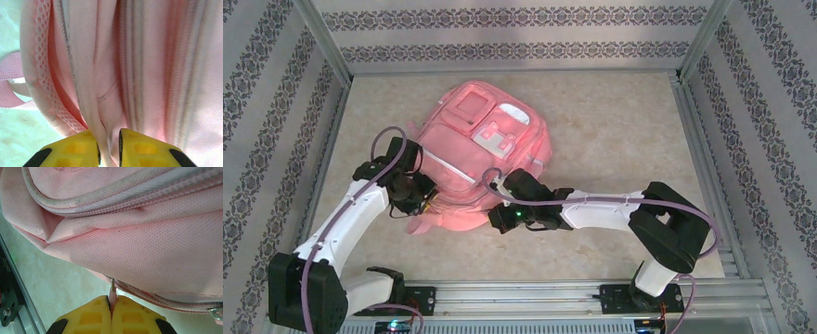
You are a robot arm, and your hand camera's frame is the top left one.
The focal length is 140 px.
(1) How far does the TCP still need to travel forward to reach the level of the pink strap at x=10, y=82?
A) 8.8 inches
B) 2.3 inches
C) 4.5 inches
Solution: B)
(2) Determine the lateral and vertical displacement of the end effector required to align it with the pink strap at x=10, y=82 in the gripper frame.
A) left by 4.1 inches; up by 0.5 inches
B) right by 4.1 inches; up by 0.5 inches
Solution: A)
